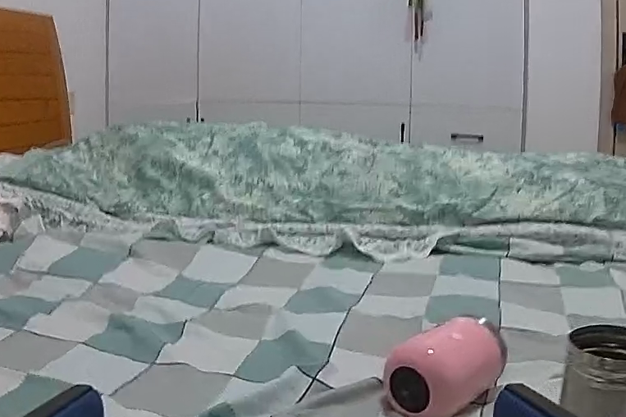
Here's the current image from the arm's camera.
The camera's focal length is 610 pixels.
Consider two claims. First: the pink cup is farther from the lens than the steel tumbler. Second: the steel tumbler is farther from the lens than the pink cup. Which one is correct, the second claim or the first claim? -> the first claim
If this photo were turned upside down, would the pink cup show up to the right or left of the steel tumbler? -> right
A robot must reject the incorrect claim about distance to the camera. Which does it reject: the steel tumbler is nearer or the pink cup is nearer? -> the pink cup is nearer
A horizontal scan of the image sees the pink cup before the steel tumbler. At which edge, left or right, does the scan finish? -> right
